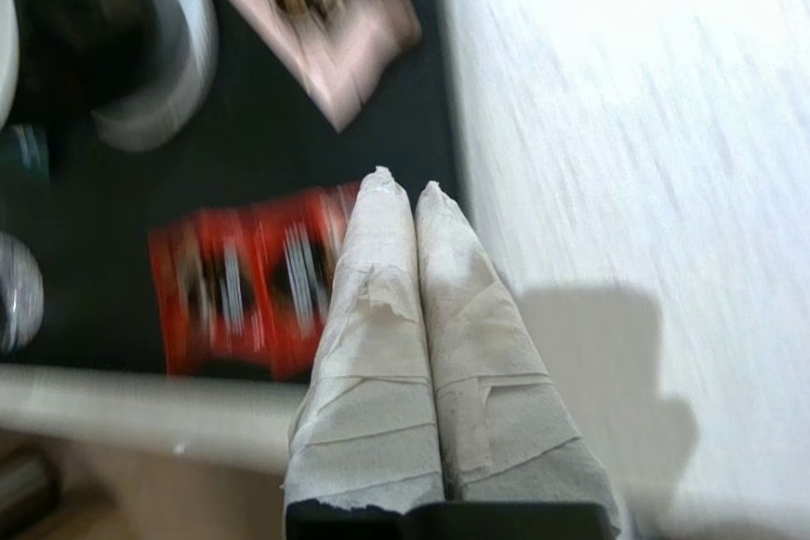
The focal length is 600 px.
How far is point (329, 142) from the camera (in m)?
0.261
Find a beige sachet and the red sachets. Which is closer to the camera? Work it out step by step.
Beige sachet: at (320, 33), depth ≈ 24.6 cm
Red sachets: at (237, 285), depth ≈ 29.3 cm
Depths: 24.6 < 29.3
Answer: beige sachet
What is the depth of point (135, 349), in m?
0.351
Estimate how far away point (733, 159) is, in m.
0.193
